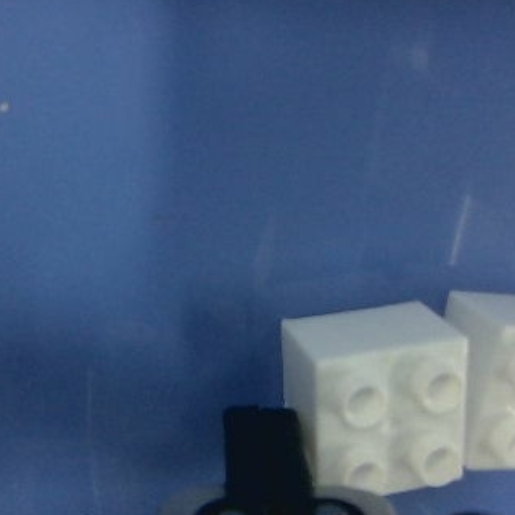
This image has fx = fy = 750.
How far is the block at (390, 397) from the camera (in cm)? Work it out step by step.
True span ≈ 3.6 cm
Endpoints: (286, 402), (464, 395)
Apparent span = sqrt((464 - 286)^2 + (402 - 395)^2) = 178 px
Depth = focal length * true span / apparent span = 750 * 3.6 / 178 = 15.2 cm
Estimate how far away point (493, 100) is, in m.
0.16
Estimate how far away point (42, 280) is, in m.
0.14
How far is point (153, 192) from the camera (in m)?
0.15
